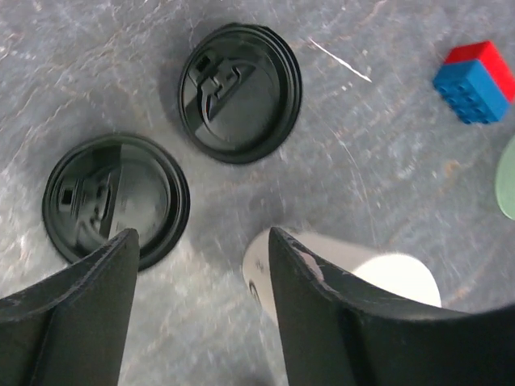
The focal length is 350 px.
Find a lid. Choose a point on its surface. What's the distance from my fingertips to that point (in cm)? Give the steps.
Where the fingertips would meet: at (202, 237), depth ≈ 14.9 cm
Lid: at (240, 81), depth ≈ 24.6 cm
Forward = object depth - fingertip depth = 24.6 - 14.9 = 9.7 cm
Right of the fingertips ≈ 2.6 cm
Down from the fingertips ≈ -9.8 cm
Total distance = √(forward² + right² + down²) = √(9.7² + 2.6² + (-9.8)²) = 14.0 cm
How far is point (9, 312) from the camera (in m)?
0.069
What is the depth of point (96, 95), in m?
0.221
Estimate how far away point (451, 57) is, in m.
0.312
